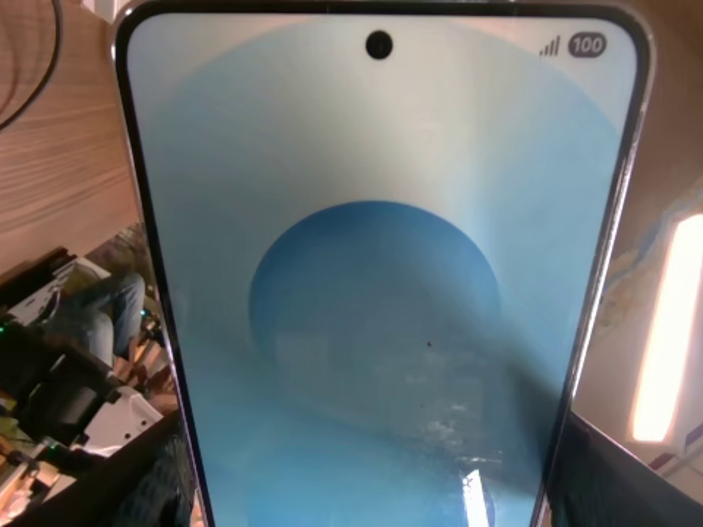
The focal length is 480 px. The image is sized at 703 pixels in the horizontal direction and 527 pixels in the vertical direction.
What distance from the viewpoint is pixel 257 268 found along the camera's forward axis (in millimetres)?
76

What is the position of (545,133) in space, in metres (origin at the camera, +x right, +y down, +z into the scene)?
(0.027, -0.018, 0.064)

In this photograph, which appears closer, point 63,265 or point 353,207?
point 353,207

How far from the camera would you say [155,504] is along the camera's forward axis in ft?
0.24

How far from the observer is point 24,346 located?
0.49m

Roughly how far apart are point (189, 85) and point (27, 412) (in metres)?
0.53

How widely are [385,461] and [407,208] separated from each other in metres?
0.05

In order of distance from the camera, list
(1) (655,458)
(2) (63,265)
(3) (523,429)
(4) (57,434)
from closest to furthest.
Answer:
(3) (523,429) → (4) (57,434) → (2) (63,265) → (1) (655,458)

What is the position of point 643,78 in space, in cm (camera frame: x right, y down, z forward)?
(3.8, -2.4, 6.0)

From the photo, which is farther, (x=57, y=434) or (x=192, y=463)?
(x=57, y=434)

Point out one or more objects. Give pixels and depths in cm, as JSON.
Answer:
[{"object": "phone", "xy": [374, 264], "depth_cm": 7.4}]

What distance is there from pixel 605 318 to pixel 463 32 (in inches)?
119.21

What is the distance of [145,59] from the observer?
64 mm

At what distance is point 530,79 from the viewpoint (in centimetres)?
6.1

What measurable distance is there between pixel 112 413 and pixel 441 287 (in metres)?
0.50

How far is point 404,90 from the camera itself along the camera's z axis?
63 mm

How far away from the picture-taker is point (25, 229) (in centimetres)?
48.1

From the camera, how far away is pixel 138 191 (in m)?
0.07
